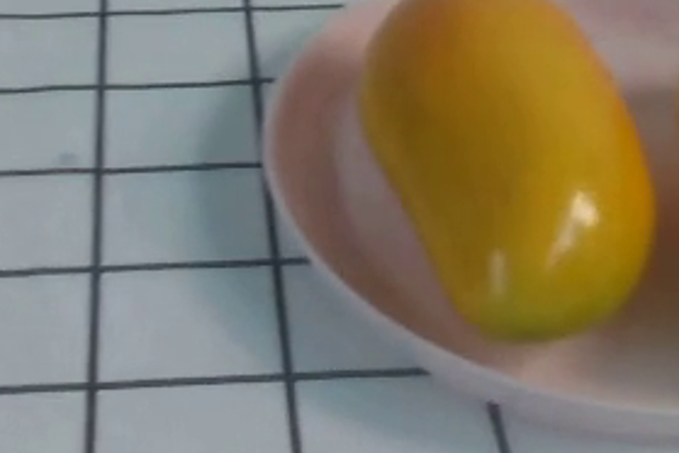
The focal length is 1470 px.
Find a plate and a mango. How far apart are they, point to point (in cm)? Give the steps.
Plate: pixel (621, 378), depth ≈ 35.2 cm
Mango: pixel (497, 127), depth ≈ 35.5 cm
Difference across the image ≈ 6.6 cm
Depth difference = 35.5 − 35.2 = 0.3 cm
Distance = √(difference across the image² + depth difference²) = √(6.6² + 0.3²) = 6.6 cm
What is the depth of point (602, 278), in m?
0.34
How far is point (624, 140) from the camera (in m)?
0.36
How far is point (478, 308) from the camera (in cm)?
33.6
